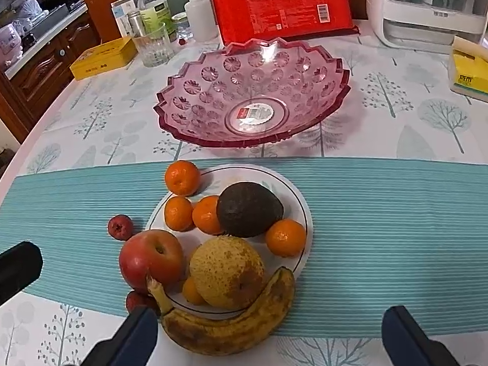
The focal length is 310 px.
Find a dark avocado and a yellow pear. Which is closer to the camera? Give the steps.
Dark avocado: pixel (249, 210), depth: about 29.3 cm
Yellow pear: pixel (227, 272), depth: about 25.4 cm
Depths: 25.4 < 29.3
Answer: yellow pear
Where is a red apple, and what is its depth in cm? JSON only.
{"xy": [150, 258], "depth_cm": 28.2}
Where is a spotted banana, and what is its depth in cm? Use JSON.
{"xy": [228, 328], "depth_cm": 26.3}
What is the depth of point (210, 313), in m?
0.299
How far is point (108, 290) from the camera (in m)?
0.330
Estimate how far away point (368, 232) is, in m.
0.330
